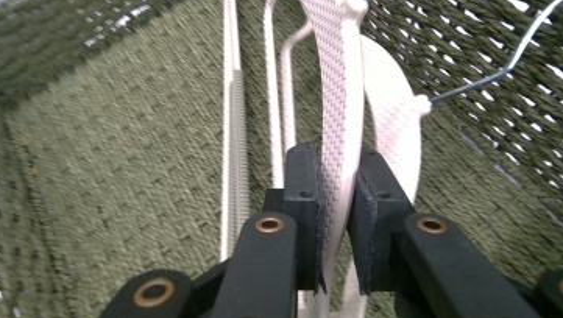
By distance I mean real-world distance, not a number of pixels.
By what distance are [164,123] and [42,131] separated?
98mm

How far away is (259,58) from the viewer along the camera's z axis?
246 millimetres

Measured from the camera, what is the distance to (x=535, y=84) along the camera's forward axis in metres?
0.140

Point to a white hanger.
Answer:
[340, 122]

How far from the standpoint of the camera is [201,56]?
0.257 m

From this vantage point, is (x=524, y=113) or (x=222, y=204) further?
(x=222, y=204)

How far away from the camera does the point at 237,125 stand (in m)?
0.223

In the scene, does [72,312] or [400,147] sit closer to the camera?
[400,147]

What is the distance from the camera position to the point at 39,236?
21.8 cm

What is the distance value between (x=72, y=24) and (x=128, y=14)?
4.1 centimetres

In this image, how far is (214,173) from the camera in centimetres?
21.9

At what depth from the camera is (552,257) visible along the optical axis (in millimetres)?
167

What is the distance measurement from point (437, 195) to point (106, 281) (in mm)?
201

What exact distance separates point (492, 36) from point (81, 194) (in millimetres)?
256

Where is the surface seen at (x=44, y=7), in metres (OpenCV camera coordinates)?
(-0.164, -0.105, 0.236)

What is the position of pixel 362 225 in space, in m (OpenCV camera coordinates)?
(0.020, 0.016, 0.081)

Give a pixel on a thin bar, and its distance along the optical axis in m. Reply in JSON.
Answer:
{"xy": [234, 136], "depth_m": 0.220}

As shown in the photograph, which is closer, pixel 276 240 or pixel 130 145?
pixel 276 240

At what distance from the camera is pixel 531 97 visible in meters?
0.146
